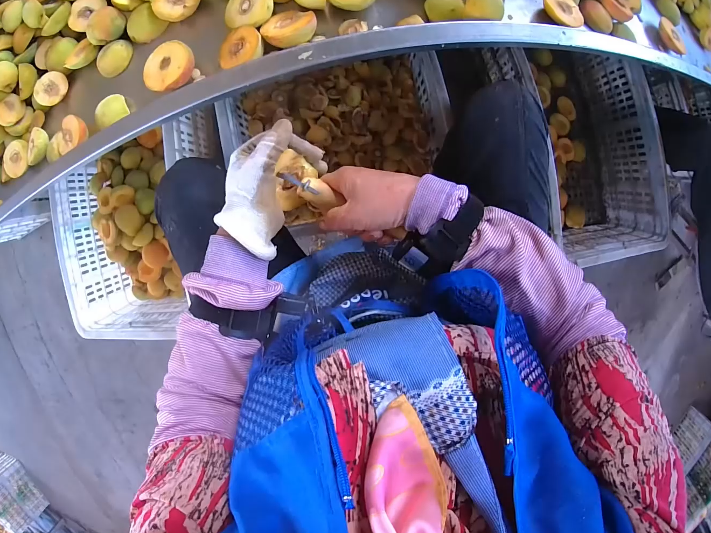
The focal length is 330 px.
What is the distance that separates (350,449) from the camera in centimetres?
16.9

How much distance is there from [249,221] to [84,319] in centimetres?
59.9

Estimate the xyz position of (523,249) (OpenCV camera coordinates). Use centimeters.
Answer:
(14.3, -1.5, 25.4)

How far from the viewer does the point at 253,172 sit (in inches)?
10.87

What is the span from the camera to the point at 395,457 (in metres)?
0.156

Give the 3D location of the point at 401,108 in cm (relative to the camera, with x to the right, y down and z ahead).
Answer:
(9.2, -27.9, 53.9)

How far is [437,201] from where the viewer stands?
0.266 m

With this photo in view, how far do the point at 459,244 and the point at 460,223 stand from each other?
0.058ft

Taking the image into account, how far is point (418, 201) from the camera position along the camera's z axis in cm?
27.2

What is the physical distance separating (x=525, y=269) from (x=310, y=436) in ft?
0.685

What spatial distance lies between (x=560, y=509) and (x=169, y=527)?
21.5cm

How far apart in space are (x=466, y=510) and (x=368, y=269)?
0.267 m

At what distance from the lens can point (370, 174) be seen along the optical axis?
0.287 meters

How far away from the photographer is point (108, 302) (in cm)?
65.3

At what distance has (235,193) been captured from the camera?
28.4 centimetres

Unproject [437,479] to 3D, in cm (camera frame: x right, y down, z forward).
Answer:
(5.0, 11.3, 14.8)

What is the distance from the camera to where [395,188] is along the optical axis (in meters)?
0.277

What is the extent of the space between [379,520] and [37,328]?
1.484 metres
